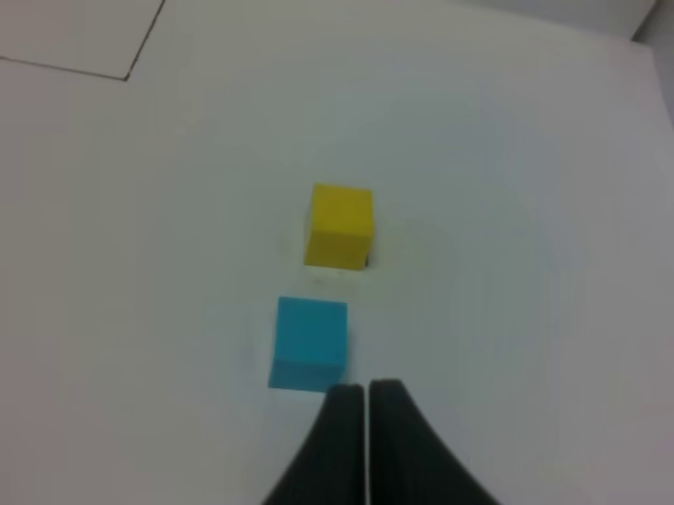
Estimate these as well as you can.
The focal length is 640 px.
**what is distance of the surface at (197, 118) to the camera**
About 500 mm.

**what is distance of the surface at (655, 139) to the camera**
About 593 mm.

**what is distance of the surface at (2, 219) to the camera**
About 411 mm.

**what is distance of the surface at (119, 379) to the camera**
About 363 mm.

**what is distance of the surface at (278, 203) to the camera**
About 463 mm.

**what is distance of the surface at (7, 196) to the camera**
About 423 mm.

